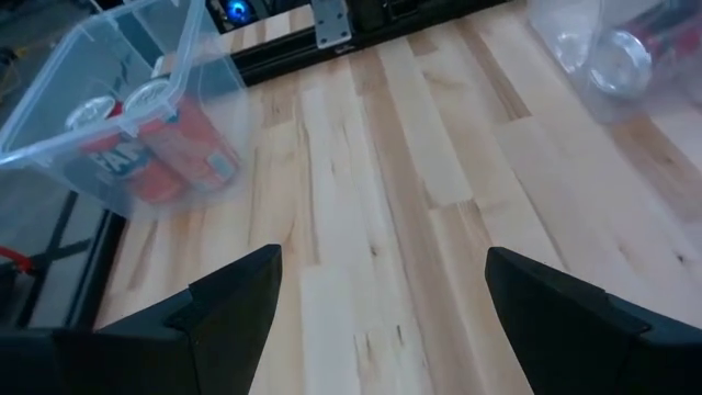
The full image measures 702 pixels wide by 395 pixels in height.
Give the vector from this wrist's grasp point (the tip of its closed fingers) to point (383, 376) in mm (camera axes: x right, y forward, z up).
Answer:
(12, 158, -114)

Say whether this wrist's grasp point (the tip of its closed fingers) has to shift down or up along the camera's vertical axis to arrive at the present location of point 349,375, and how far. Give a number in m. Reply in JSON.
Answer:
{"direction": "down", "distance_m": 0.117}

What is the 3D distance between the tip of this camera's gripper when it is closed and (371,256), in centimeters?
22.0

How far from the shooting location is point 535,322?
0.082 metres

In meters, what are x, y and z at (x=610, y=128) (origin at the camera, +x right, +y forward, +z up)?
(0.245, 0.335, 0.068)

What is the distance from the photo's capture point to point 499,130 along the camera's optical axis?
14.58 inches

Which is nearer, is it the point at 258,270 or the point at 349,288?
the point at 258,270

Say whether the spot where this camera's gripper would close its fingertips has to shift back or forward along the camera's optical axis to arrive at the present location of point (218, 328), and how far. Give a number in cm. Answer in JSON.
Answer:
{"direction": "back", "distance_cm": 4.3}

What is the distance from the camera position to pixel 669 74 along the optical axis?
1.151 feet

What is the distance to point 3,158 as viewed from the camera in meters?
0.306

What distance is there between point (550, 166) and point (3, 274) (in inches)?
84.35

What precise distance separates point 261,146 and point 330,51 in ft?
0.589

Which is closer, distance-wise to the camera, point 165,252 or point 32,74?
point 165,252

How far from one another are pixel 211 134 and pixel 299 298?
19.9 centimetres

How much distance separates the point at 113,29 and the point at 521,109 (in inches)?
20.23

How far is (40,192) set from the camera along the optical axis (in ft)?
6.602

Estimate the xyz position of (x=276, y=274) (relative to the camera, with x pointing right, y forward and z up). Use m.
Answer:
(-0.022, 0.101, -0.021)

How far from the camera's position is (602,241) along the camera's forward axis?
281mm

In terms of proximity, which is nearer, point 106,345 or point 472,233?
point 106,345

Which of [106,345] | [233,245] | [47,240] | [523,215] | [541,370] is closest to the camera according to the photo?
[106,345]

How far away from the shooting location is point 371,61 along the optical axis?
1.621 feet

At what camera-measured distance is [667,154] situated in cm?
30.6

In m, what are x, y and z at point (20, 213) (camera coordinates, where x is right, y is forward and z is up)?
(-1.845, 1.940, -0.071)

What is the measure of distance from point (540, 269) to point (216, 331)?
0.075 m

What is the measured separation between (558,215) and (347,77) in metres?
0.320

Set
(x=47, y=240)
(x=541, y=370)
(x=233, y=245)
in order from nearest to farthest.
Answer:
(x=541, y=370) → (x=233, y=245) → (x=47, y=240)

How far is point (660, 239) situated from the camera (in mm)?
270
